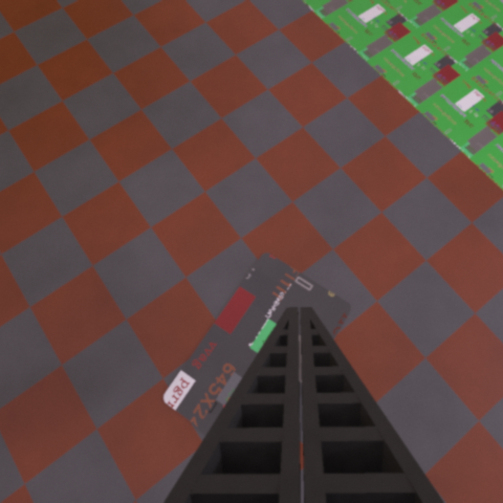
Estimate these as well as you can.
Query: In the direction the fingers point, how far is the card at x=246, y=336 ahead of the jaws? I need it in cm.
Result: 3.2 centimeters
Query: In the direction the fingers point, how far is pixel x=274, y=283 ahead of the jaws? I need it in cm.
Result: 4.8 centimeters
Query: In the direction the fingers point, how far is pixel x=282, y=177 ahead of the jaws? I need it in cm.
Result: 8.3 centimeters
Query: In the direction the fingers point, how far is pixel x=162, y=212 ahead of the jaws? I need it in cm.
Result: 7.0 centimeters
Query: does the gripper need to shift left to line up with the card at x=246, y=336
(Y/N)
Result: Y
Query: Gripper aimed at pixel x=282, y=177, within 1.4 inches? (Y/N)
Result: N
